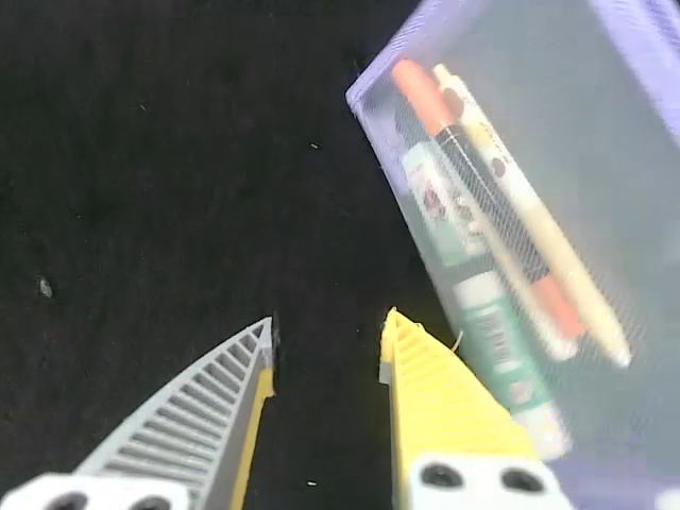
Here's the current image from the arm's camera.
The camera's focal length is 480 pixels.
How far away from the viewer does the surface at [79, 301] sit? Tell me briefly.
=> The depth of the surface at [79, 301] is 267 mm.
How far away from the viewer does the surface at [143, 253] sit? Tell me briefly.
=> The depth of the surface at [143, 253] is 275 mm.
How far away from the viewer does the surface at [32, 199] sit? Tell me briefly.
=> The depth of the surface at [32, 199] is 269 mm.
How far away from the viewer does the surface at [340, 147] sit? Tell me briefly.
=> The depth of the surface at [340, 147] is 302 mm.
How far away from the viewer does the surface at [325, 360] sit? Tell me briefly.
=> The depth of the surface at [325, 360] is 281 mm.
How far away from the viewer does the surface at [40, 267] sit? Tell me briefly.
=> The depth of the surface at [40, 267] is 265 mm.
